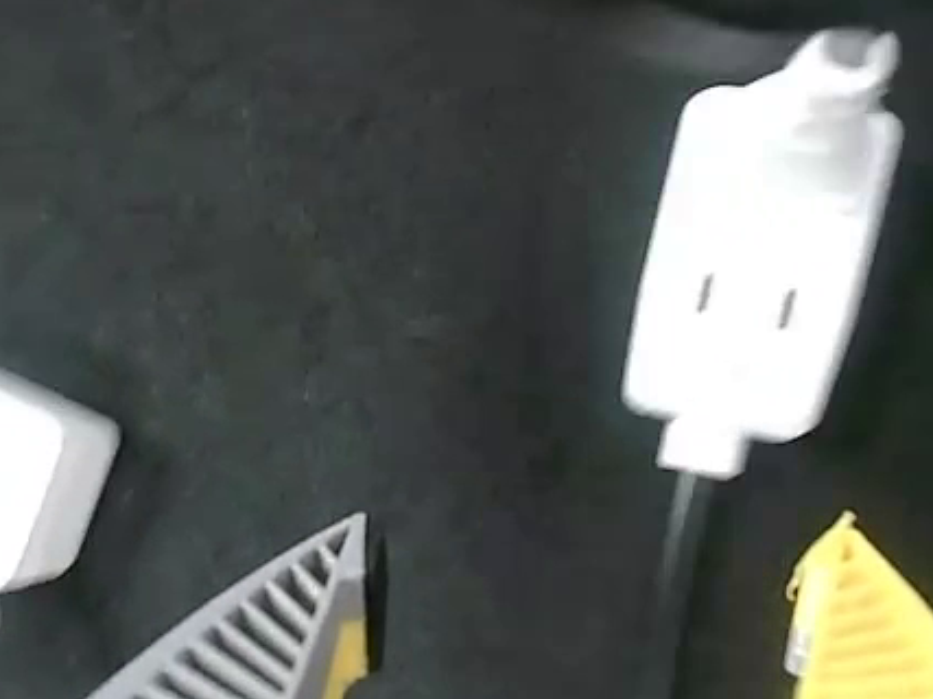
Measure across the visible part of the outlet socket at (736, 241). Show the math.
Physical size ~ 3.1 cm
Edges: (656, 222), (869, 273)
Size in pixels = sqrt((869 - 656)**2 + (273 - 222)**2) = 219 px
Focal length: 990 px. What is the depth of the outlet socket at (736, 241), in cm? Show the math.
Distance from the camera = focal length * physical size / size in pixels = 990 * 3.1 / 219 = 14.0 cm
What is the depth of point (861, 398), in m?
0.15
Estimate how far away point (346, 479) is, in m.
0.17
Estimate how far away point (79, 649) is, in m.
0.18
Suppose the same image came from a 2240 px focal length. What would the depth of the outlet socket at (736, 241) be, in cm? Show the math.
Distance from the camera = focal length * physical size / size in pixels = 2240 * 3.1 / 219 = 31.7 cm
